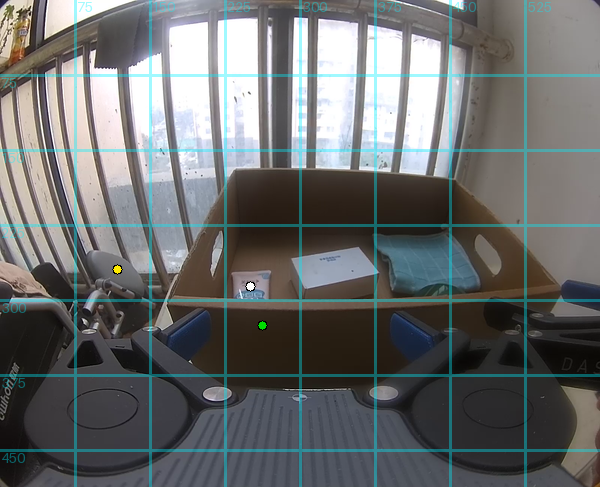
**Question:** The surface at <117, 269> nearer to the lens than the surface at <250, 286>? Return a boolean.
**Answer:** False

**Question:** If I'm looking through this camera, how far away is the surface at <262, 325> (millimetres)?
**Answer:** 192 mm

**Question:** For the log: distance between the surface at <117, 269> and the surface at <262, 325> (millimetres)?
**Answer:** 651 mm

